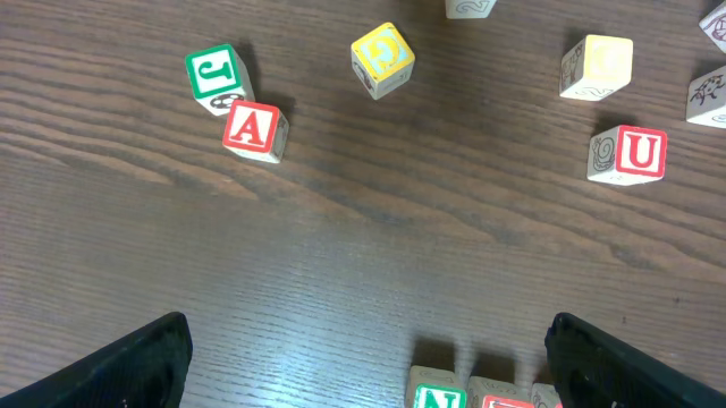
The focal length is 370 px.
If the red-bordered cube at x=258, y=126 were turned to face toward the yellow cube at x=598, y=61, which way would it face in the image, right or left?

Right

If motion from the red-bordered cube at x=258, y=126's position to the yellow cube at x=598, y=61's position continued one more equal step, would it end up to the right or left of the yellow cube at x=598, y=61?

Right

